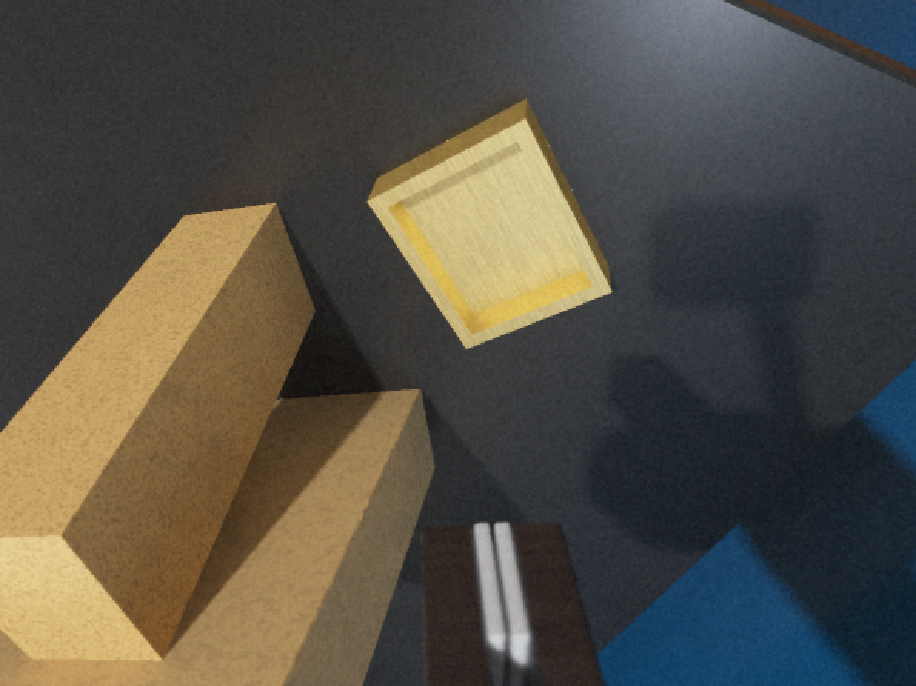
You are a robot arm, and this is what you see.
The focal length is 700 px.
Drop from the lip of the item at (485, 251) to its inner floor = 1.4 centimeters
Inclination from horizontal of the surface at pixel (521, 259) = 0°
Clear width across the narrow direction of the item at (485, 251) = 5.2 centimeters
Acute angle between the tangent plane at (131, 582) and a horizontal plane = 90°
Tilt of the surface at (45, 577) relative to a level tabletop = 0°
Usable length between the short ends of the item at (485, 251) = 6.3 centimeters
